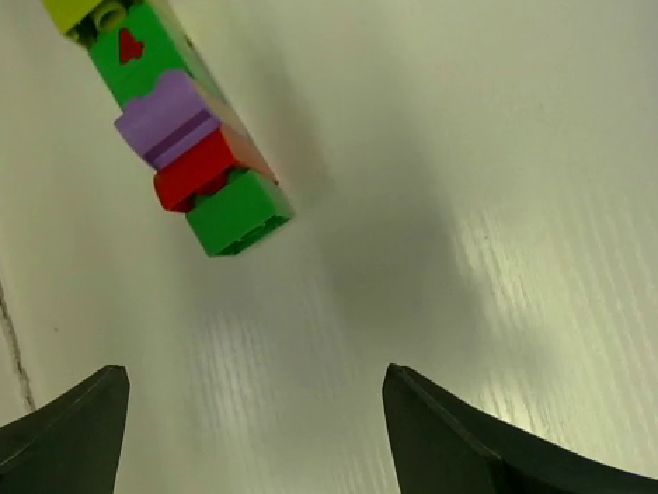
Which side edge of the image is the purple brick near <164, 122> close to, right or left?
Left.

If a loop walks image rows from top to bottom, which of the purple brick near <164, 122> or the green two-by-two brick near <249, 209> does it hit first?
The purple brick.

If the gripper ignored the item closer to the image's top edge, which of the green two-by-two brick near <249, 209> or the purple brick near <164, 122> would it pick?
The green two-by-two brick.

